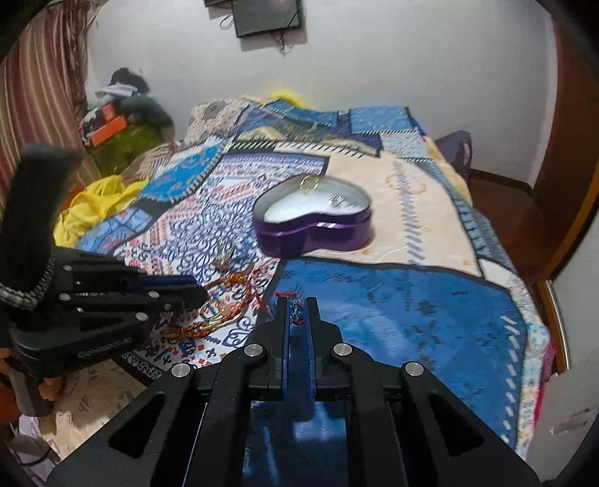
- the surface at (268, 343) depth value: 0.086 meters
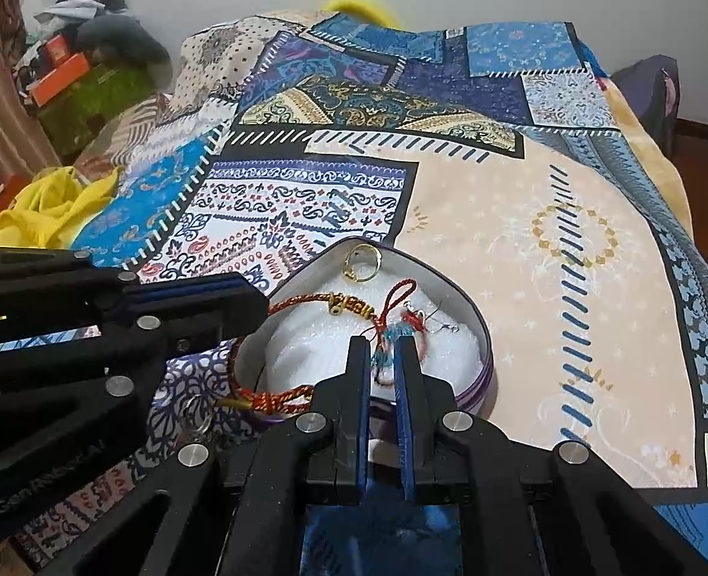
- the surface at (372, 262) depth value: 0.177 meters
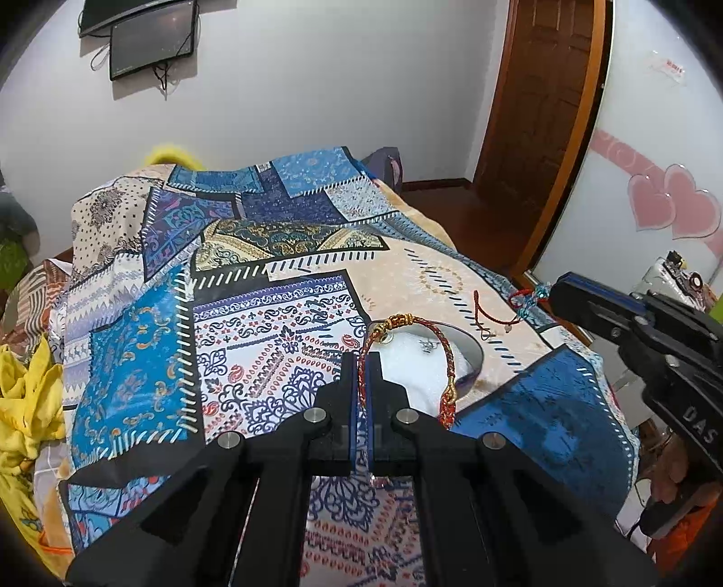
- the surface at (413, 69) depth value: 1.203 meters
